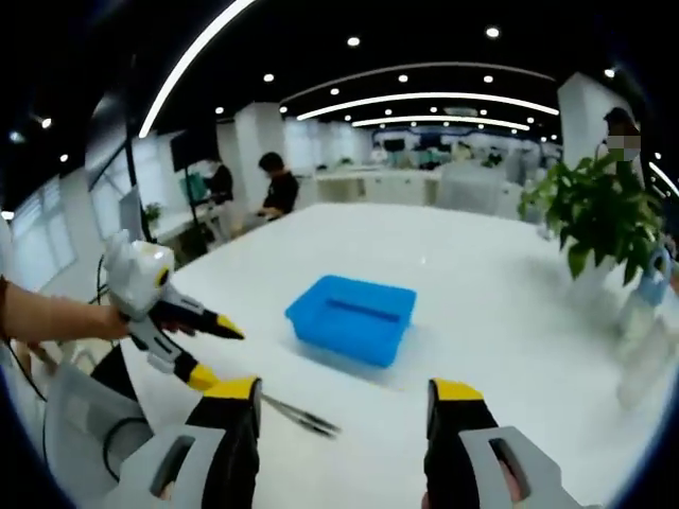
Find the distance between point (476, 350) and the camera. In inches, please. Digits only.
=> 10.6
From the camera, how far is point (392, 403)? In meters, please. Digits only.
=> 0.226
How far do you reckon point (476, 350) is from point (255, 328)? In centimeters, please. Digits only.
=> 36.4
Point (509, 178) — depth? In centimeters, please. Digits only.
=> 203.1
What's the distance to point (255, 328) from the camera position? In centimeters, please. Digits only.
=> 37.1
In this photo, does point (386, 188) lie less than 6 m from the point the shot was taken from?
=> yep
